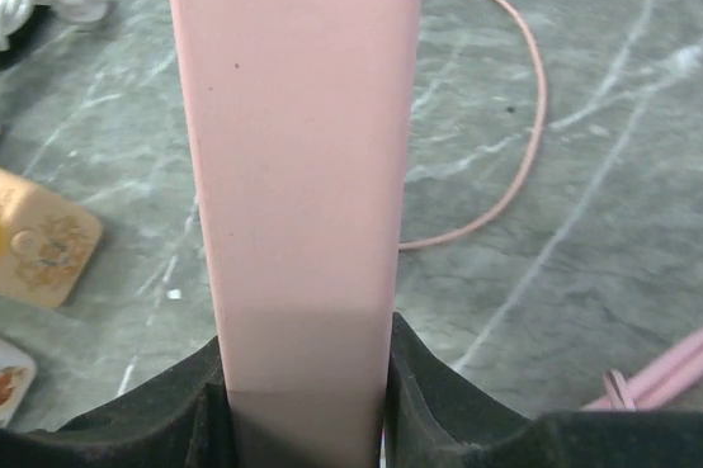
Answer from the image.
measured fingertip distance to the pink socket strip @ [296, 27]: 9.8 cm
